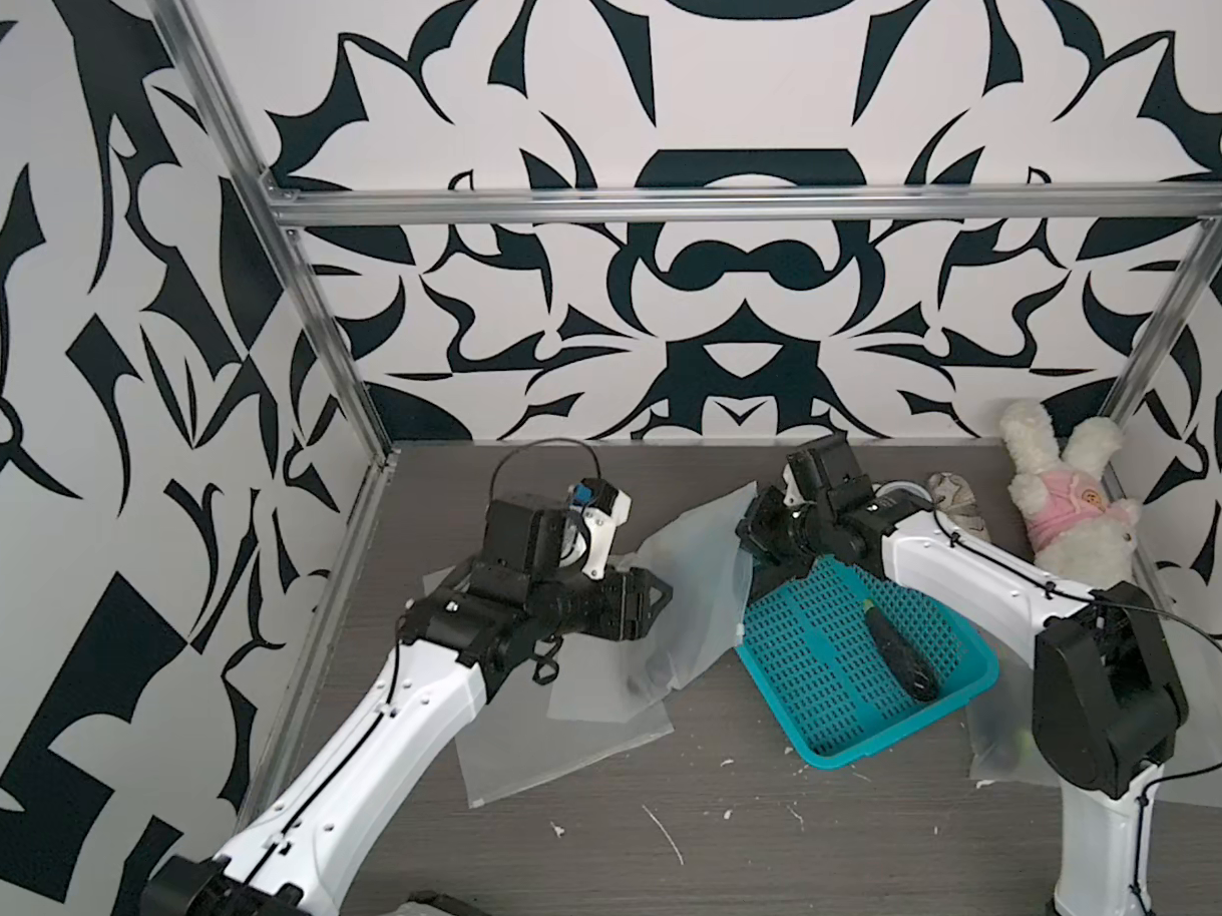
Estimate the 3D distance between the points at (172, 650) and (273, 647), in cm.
17.9
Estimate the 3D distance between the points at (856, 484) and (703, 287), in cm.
45.4
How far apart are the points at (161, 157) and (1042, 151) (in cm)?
98.0
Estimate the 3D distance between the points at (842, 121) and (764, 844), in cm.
82.8
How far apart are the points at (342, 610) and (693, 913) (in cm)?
62.3
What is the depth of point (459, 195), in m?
0.939
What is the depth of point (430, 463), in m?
1.214
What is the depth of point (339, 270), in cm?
102.1
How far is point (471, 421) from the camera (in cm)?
122.3
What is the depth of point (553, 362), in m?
1.145
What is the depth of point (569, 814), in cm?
86.7
